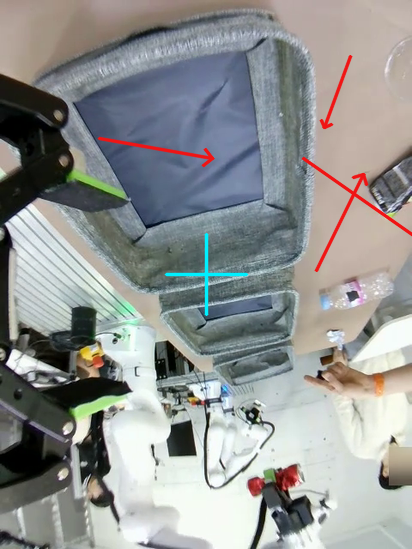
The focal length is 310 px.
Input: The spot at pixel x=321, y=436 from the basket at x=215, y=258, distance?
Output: 3.40 m
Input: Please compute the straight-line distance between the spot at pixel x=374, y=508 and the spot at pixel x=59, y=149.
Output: 4.01 m
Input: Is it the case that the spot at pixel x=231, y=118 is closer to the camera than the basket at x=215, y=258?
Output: yes
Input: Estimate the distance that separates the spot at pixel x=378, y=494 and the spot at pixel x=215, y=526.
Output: 1.89 m
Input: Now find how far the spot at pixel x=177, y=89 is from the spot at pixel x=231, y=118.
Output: 0.06 m
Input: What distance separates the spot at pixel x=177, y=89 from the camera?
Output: 0.25 m
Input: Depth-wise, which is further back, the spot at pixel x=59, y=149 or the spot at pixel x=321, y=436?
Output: the spot at pixel x=321, y=436
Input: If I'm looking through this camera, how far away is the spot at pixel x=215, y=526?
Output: 2.73 m
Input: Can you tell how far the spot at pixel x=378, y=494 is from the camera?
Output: 2.45 m
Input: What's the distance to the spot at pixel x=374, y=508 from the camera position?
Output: 2.38 m
